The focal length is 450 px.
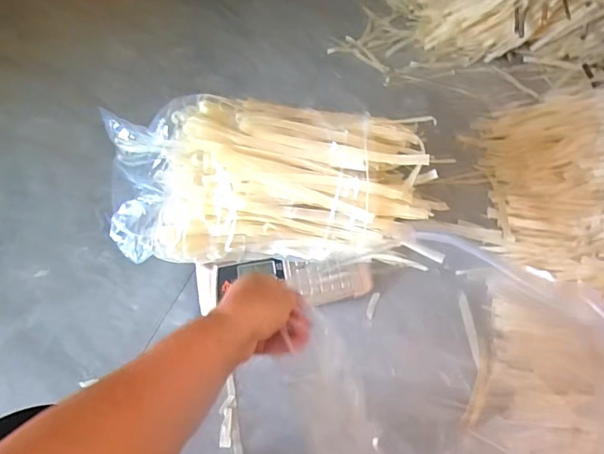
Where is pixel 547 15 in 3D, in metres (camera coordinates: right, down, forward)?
(0.787, -0.678, 1.453)

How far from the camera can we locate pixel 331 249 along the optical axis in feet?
2.53

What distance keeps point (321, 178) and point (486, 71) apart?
43.62 inches

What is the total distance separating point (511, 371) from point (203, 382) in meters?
0.70

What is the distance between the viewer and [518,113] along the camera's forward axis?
4.318 feet

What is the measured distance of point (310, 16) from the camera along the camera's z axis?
1.79 metres

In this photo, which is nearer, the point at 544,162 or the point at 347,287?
the point at 347,287

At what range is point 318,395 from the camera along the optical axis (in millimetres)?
789

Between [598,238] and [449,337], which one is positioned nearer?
[449,337]

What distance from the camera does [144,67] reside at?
1.52m

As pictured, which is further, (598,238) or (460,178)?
(460,178)

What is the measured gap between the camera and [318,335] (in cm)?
85.2

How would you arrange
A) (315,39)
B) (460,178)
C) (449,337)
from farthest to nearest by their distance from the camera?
(315,39)
(460,178)
(449,337)

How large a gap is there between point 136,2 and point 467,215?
1.57 m

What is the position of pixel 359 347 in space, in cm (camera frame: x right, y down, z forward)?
(10.8, 22.7, 85.0)

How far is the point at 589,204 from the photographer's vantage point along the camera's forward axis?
41.84 inches

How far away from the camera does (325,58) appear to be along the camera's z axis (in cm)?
156.1

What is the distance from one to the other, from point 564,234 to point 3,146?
4.682ft

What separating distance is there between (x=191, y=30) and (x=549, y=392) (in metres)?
1.62

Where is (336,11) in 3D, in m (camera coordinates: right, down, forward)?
(0.138, -0.866, 1.814)

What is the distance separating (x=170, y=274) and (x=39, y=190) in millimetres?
452

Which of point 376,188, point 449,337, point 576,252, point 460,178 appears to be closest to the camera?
point 376,188

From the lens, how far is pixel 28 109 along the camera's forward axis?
128.5 centimetres
